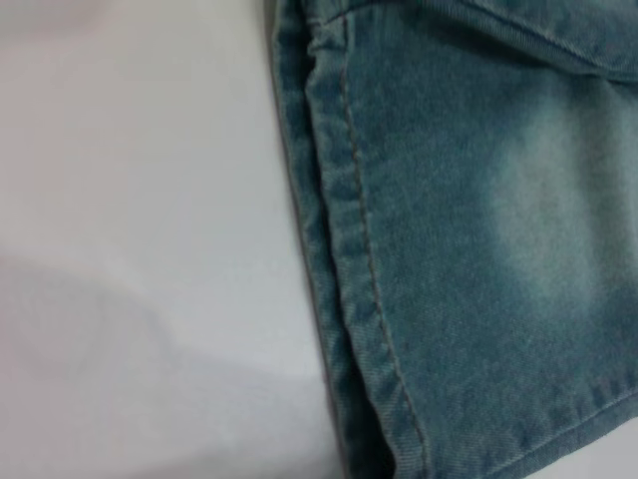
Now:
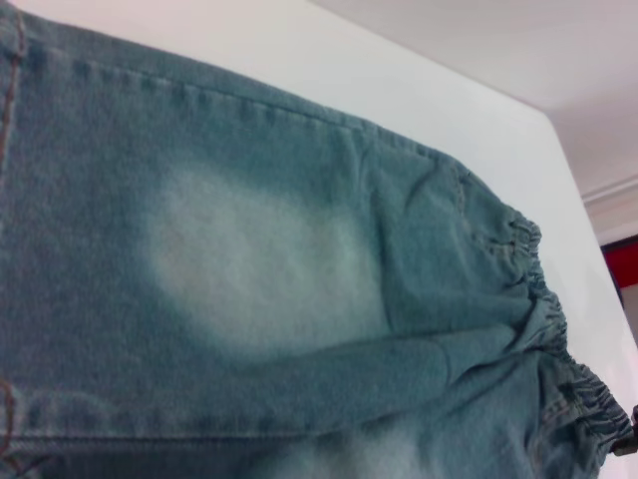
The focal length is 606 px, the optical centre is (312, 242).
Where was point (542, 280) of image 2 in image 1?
out of view
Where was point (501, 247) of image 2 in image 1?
out of view
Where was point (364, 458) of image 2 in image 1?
[611, 128]
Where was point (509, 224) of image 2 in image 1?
out of view
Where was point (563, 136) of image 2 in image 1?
out of view
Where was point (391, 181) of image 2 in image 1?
out of view
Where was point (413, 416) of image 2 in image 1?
out of view
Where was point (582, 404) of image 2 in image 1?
out of view
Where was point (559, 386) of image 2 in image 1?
out of view
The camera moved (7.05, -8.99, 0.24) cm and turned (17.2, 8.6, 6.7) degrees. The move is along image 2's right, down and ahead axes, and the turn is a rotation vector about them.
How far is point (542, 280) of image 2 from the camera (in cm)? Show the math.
Same point in image 1: out of view, so can't triangulate
Estimated depth: about 55.8 cm
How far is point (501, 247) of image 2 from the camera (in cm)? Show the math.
Same point in image 1: out of view, so can't triangulate
Estimated depth: about 54.6 cm
